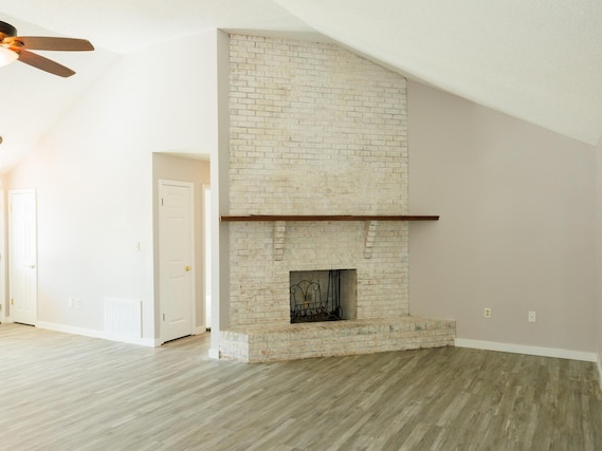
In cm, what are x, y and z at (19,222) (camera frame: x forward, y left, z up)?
(737, 448, 5)

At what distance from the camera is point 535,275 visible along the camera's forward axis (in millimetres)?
5355

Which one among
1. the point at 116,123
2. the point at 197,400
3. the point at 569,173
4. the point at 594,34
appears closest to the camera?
the point at 594,34

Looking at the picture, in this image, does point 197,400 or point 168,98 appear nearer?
point 197,400

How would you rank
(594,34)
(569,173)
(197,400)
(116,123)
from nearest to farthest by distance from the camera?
(594,34) < (197,400) < (569,173) < (116,123)

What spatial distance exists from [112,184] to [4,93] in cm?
169

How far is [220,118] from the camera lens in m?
5.37

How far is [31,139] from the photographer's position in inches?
271

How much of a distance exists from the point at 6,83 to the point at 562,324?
7.19 metres

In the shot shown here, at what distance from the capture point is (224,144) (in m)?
5.42

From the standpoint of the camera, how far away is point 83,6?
4.68 m

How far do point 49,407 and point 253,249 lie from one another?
102 inches

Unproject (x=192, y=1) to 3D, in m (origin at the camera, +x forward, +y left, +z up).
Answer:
(4.67, 1.10, 2.27)

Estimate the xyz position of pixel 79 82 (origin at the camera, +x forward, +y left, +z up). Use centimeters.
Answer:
(625, 299, 193)

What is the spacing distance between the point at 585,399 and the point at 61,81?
6.85 meters

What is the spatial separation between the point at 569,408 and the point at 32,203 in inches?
291

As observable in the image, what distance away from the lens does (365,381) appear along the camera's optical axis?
4.52m

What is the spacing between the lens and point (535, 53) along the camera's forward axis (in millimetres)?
2538

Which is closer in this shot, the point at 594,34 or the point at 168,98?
the point at 594,34

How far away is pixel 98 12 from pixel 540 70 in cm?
427

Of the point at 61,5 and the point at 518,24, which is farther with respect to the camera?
the point at 61,5

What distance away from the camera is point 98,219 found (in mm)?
6352

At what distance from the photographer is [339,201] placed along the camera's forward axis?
584 cm
